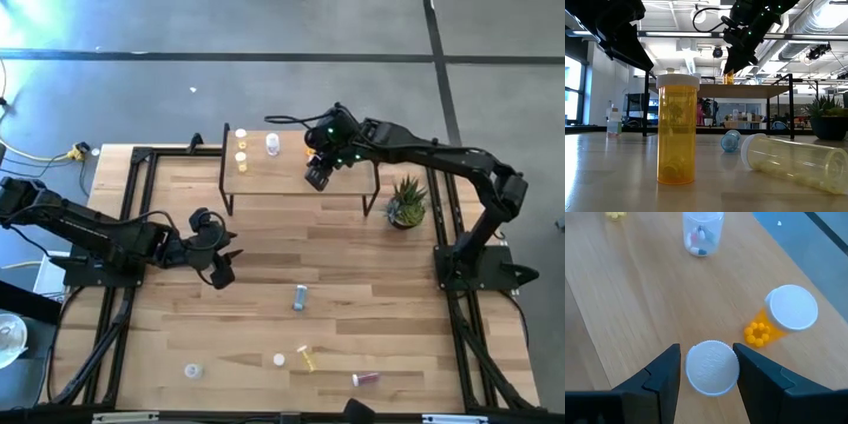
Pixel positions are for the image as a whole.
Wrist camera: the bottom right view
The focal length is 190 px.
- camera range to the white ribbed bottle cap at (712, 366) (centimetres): 9.1
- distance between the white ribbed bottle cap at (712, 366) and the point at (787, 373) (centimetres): 3.3
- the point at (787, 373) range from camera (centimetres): 7.3
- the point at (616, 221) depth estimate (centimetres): 19.2
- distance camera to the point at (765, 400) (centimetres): 7.2
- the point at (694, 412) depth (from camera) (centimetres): 14.0
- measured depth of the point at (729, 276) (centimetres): 18.5
